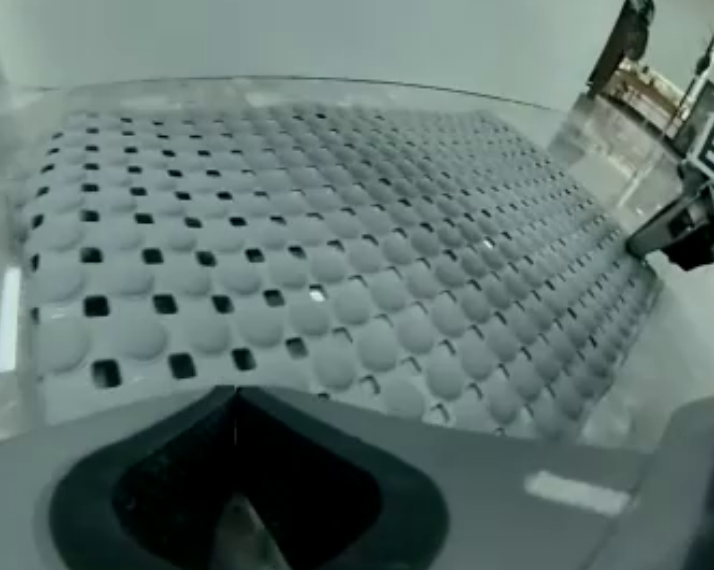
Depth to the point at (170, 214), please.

0.163 meters

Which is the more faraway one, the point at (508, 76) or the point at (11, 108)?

the point at (508, 76)

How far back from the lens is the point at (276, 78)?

0.352 meters

